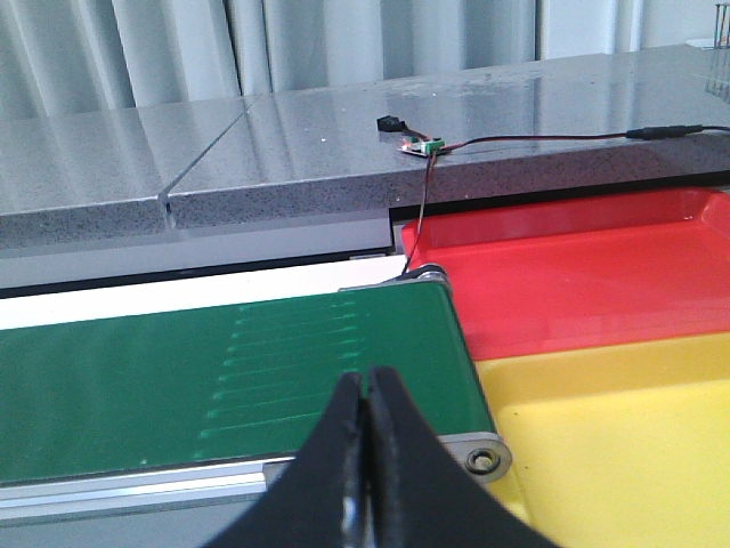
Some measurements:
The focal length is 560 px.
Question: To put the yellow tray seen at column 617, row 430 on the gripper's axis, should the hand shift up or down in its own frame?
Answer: Down

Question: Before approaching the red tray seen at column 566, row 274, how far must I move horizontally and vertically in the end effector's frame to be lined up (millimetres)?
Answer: Right by 184 millimetres / down by 124 millimetres

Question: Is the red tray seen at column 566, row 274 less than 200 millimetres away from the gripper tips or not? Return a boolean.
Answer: False

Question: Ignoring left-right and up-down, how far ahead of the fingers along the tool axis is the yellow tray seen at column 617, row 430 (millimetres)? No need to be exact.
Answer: ~188 millimetres

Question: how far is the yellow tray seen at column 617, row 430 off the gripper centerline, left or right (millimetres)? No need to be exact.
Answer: Right by 150 millimetres

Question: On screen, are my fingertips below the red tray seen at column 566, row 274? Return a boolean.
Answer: True

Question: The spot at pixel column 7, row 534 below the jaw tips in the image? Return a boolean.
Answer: True

